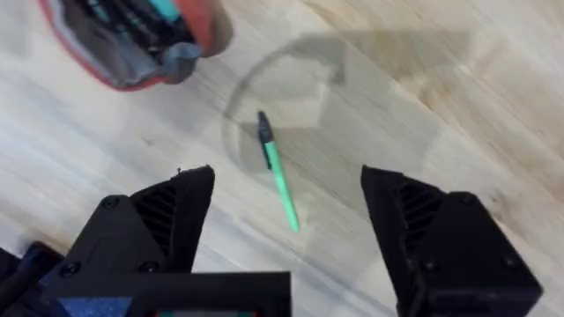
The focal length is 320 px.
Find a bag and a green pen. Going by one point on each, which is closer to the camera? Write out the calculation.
Bag: pixel (132, 40), depth: about 29.0 cm
Green pen: pixel (278, 174), depth: about 35.3 cm
Comparison: 29.0 < 35.3
Closer to the camera: bag
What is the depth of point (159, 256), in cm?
11.2
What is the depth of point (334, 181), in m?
0.359
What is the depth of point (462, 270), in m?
0.104
